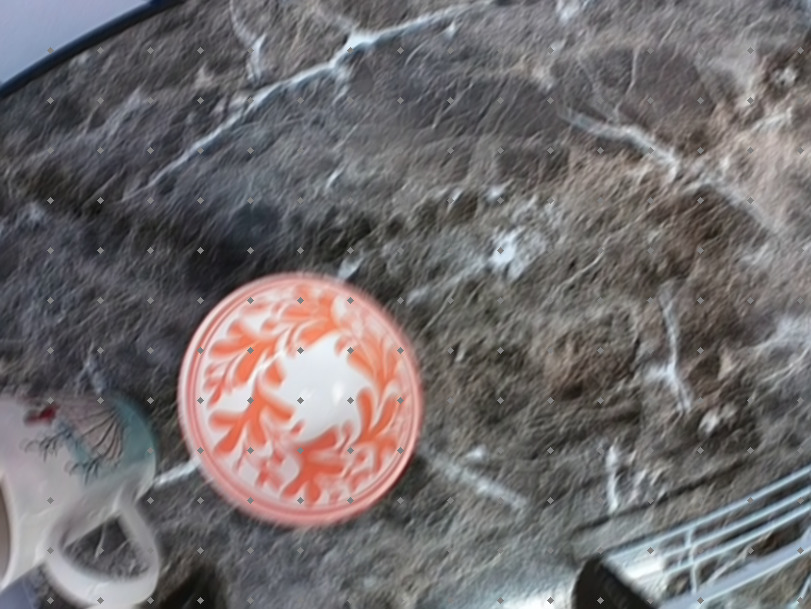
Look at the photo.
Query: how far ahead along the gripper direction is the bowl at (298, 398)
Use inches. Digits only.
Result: 6.7
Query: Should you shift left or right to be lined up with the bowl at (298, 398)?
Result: left
